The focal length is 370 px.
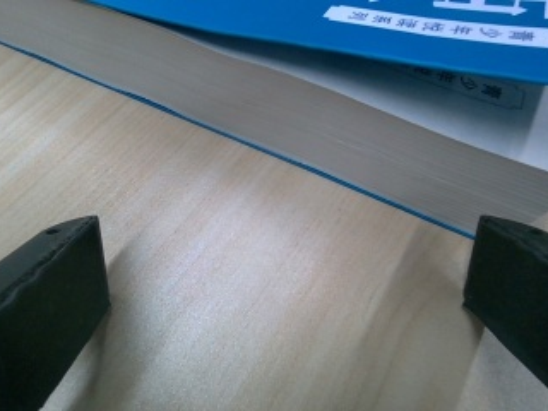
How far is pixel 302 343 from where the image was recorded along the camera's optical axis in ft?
0.317

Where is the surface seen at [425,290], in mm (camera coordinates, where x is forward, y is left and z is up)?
(106, -42, -24)

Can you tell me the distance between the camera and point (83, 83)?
0.131 meters

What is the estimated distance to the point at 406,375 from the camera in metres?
0.094

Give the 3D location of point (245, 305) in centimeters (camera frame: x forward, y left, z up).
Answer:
(10.0, 0.8, -2.7)

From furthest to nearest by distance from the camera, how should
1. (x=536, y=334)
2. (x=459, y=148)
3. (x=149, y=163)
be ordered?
(x=149, y=163) > (x=459, y=148) > (x=536, y=334)

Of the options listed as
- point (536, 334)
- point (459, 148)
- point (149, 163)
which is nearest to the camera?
point (536, 334)

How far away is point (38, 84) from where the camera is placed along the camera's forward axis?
129 mm

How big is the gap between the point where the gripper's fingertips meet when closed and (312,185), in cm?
1.8

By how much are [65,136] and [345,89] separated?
0.300 feet

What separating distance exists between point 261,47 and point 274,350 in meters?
0.080

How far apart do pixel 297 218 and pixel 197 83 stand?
0.051 meters

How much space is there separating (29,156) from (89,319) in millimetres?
69

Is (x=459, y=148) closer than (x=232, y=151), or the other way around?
(x=459, y=148)

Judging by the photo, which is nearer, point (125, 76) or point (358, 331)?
point (358, 331)

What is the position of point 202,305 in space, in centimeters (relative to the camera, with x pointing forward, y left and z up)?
(9.9, 1.9, -2.7)

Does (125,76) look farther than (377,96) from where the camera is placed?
Yes

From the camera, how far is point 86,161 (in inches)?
4.57

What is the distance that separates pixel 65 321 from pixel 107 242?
0.040 m

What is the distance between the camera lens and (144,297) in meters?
0.098

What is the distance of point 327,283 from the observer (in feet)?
0.344

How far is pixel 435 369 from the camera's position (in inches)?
3.77

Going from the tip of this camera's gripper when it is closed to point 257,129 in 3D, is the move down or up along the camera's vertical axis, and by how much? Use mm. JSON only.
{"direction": "up", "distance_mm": 32}

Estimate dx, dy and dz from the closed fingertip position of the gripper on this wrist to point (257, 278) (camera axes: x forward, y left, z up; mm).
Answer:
(-10, 6, -13)

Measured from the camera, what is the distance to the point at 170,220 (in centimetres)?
11.0

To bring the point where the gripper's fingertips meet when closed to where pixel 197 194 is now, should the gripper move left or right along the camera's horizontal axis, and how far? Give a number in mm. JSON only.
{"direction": "left", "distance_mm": 25}

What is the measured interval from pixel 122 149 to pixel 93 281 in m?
0.056
